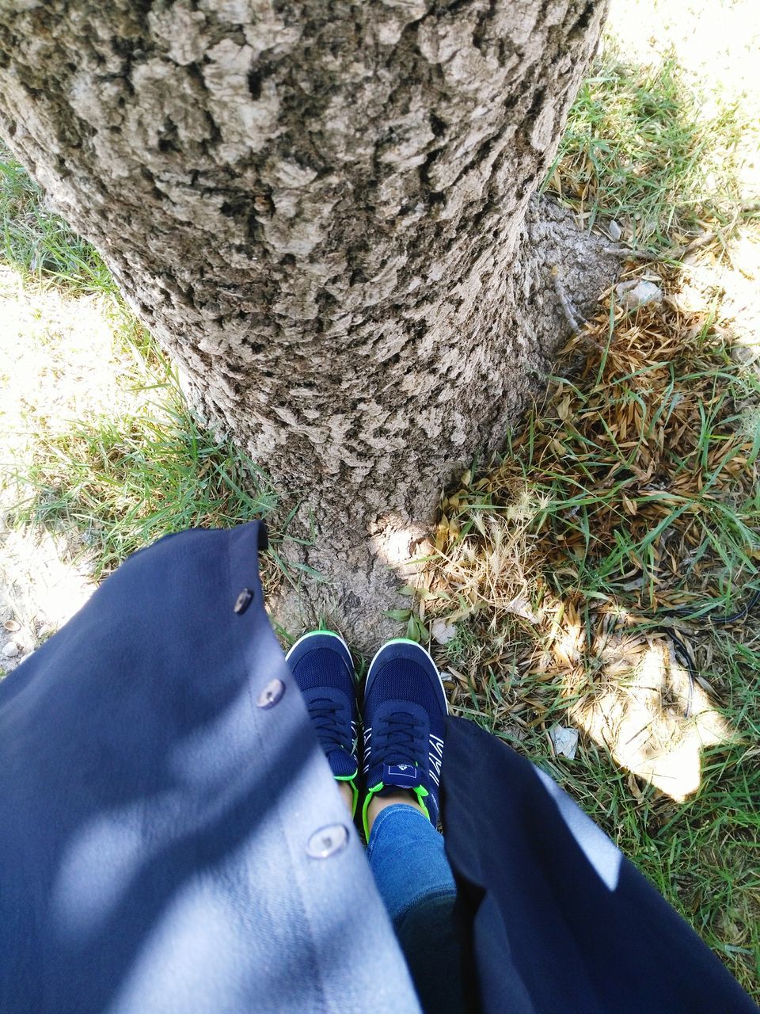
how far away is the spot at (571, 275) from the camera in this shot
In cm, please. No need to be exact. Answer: approximately 83 cm
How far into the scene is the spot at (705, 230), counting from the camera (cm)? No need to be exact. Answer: approximately 87 cm
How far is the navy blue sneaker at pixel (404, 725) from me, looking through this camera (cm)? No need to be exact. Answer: approximately 89 cm
